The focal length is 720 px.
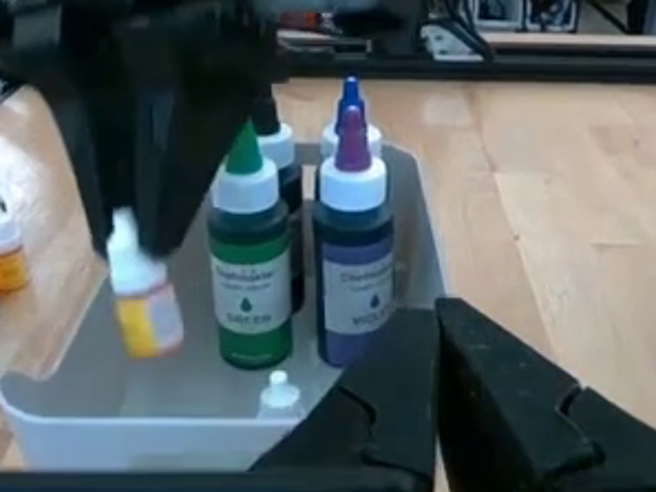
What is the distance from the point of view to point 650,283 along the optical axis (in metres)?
0.396

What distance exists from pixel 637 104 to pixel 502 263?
321mm

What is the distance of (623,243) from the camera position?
17.04 inches

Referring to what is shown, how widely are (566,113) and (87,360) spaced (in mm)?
484

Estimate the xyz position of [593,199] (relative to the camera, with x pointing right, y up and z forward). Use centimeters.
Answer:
(18.3, 3.2, 48.0)

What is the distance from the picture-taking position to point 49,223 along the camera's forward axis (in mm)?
460

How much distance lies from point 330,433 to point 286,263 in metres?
0.246

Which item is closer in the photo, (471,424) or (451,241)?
(471,424)

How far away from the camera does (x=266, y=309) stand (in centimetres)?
31.3

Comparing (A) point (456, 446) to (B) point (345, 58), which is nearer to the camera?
(A) point (456, 446)

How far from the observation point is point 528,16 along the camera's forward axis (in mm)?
2242

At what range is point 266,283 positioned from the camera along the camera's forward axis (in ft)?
1.002

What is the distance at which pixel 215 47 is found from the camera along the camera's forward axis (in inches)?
8.63

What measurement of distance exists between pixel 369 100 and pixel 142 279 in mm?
444

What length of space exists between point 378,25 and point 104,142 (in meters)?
0.098

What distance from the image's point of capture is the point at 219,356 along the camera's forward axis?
0.343m

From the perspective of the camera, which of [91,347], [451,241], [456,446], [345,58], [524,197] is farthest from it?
[345,58]

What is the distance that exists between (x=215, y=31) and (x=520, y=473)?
0.182 meters

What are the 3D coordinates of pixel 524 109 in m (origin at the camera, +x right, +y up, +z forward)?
(0.178, 0.123, 0.627)

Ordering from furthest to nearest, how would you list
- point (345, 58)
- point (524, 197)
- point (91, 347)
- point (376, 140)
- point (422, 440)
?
1. point (345, 58)
2. point (524, 197)
3. point (376, 140)
4. point (91, 347)
5. point (422, 440)

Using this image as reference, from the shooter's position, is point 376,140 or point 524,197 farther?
point 524,197

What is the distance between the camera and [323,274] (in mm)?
313

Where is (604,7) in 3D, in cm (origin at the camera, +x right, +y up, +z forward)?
(105.6, 91.0, 261.2)
